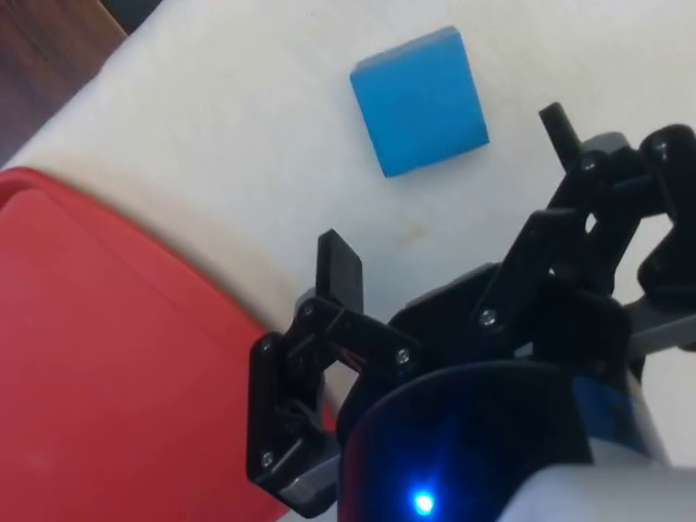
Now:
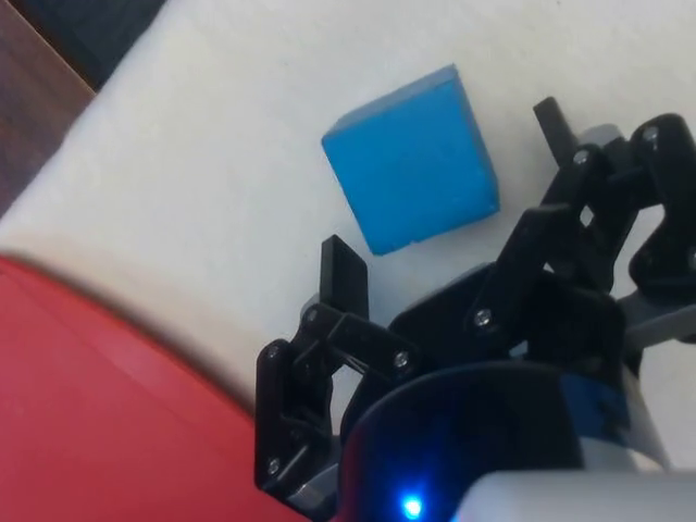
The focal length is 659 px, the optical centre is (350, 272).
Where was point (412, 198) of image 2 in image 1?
[420, 129]
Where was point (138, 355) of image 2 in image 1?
[162, 263]
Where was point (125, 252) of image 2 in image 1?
[150, 174]
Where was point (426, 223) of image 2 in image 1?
[430, 151]
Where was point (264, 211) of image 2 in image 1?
[280, 143]
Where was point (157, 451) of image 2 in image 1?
[162, 359]
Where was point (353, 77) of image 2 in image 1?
[368, 30]
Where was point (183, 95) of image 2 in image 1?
[217, 35]
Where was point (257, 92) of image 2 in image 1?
[283, 37]
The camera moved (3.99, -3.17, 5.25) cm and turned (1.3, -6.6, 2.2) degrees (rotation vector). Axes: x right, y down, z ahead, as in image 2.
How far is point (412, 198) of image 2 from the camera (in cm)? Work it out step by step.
Same point in image 1: (420, 129)
Lens distortion: small
With the camera's turn undone = (420, 129) rotated by (-1.3, 6.6, -2.2) degrees = (492, 138)
Parallax in x = 492 - 412 = 80 px
Pixels from centre = 492 - 350 = 142 px
Depth = (focal length * move right - pixels from centre * move ahead) / parallax = (659 * 3.99 - 142 * 5.25) / 80 = (2629.41 - 745.5) / 80 = 1883.91 / 80 = 23.5 cm
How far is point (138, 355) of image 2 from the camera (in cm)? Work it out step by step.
Same point in image 1: (162, 263)
Lens distortion: small
With the camera's turn undone = (162, 263) rotated by (-1.3, 6.6, -2.2) degrees = (242, 284)
Parallax in x = 242 - 138 = 104 px
Pixels from centre = 242 - 350 = -108 px
Depth = (focal length * move right - pixels from centre * move ahead) / parallax = (659 * 3.99 - (-108) * 5.25) / 104 = (2629.41 - (-567)) / 104 = 3196.41 / 104 = 30.7 cm
